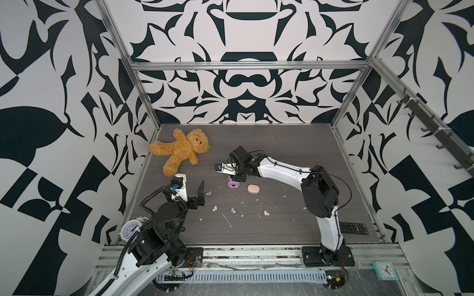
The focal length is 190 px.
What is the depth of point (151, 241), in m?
0.516
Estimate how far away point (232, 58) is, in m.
0.953
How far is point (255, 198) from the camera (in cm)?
92.5
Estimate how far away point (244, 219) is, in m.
0.862
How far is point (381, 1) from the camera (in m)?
0.764
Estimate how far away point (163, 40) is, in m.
0.867
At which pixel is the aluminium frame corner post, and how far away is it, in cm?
(347, 102), 112.8 cm
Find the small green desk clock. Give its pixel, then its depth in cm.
(384, 271), 71.0 cm
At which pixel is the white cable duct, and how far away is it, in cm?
(199, 275), 71.7 cm
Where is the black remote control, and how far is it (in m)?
(349, 227), 0.821 m
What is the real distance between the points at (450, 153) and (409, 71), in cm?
36.4
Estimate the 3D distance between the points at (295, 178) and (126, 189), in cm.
85.4
